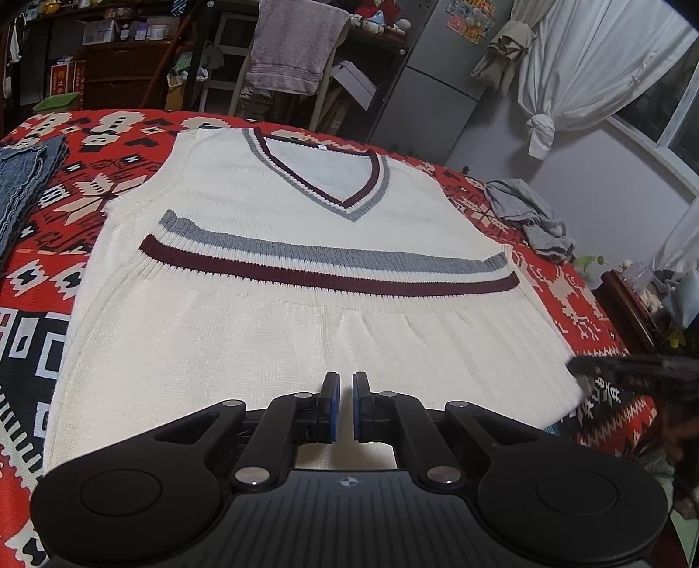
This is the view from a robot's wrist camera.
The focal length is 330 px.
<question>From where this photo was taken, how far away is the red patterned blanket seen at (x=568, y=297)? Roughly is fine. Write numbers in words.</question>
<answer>Forty-one centimetres.</answer>
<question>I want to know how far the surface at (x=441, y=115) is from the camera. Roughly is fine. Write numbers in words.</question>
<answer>One hundred forty-nine centimetres.</answer>
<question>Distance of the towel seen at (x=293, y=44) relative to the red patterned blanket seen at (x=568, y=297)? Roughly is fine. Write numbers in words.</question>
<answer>One hundred ten centimetres.</answer>
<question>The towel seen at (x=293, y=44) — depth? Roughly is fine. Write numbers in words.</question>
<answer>Eighty-three centimetres.</answer>
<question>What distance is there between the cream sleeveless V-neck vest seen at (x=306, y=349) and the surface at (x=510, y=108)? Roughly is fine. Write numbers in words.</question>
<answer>One hundred eighty centimetres.</answer>
